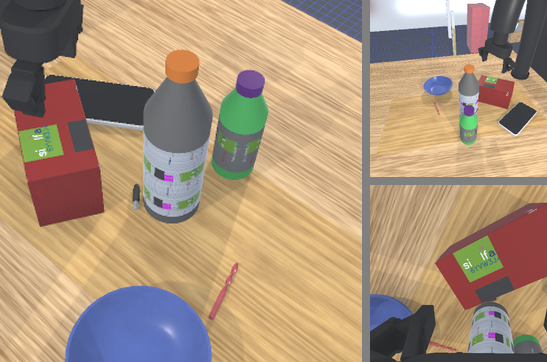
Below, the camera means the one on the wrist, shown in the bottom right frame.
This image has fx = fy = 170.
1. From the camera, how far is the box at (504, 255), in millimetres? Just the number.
185
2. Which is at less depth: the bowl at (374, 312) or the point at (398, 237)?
point at (398, 237)
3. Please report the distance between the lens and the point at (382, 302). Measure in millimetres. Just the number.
349
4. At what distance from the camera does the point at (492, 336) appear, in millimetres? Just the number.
229
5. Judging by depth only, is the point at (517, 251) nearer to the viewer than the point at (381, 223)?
yes
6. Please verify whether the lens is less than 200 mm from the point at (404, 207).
no
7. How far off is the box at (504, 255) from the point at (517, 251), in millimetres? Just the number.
15
